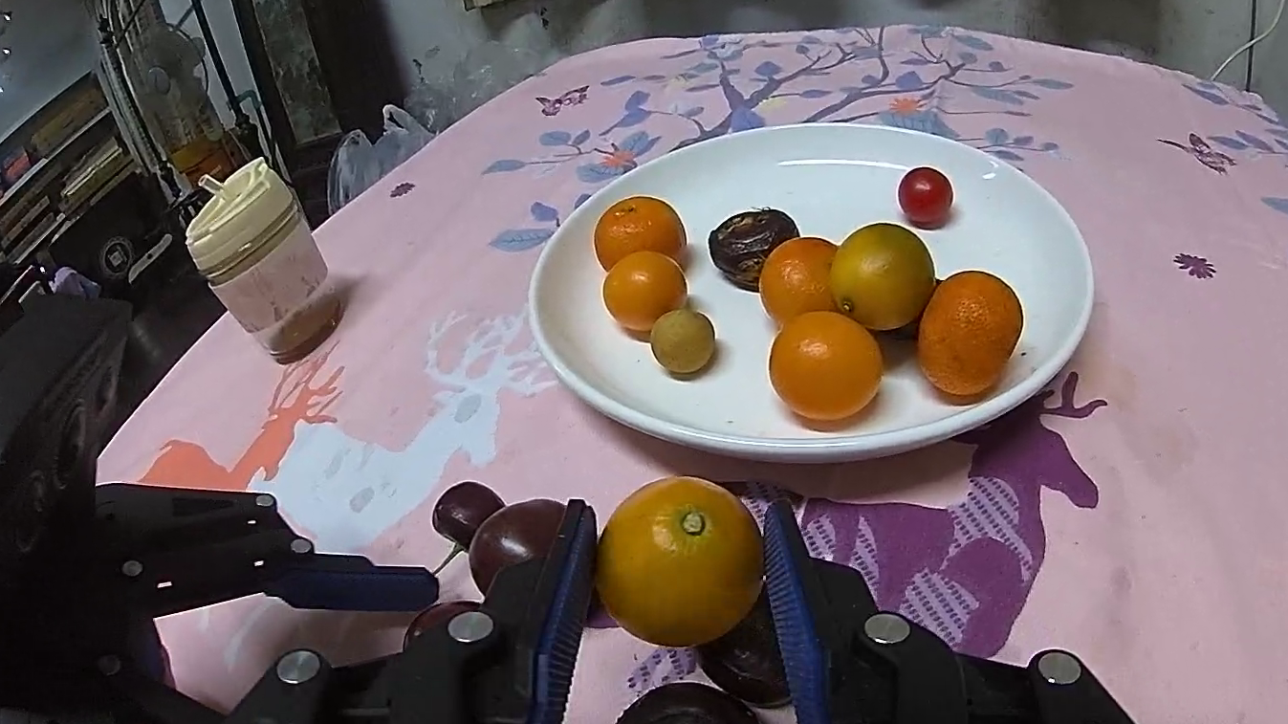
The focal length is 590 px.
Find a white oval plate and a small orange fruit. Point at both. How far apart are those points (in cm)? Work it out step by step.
White oval plate: pixel (833, 176), depth ≈ 32.9 cm
Small orange fruit: pixel (828, 362), depth ≈ 18.7 cm
Difference across the image ≈ 12.0 cm
Depth difference = 32.9 − 18.7 = 14.2 cm
Straight-line distance = √(difference across the image² + depth difference²) = √(12.0² + 14.2²) = 18.6 cm
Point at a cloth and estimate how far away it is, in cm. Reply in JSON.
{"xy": [1173, 535], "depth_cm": 14.2}
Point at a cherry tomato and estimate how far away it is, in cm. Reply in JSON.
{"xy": [924, 189], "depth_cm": 27.5}
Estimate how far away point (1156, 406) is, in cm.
17.7
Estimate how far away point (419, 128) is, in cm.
115.9
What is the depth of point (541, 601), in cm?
8.7
